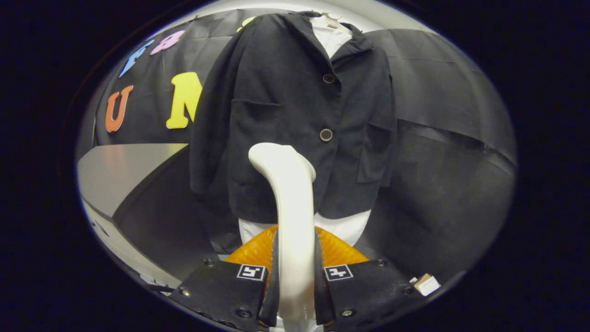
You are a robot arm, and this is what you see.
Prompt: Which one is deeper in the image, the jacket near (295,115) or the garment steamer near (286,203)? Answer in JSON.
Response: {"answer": "jacket"}

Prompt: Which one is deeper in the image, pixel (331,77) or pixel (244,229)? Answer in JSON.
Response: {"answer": "pixel (244,229)"}

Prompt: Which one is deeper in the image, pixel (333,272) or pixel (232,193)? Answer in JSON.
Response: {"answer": "pixel (232,193)"}

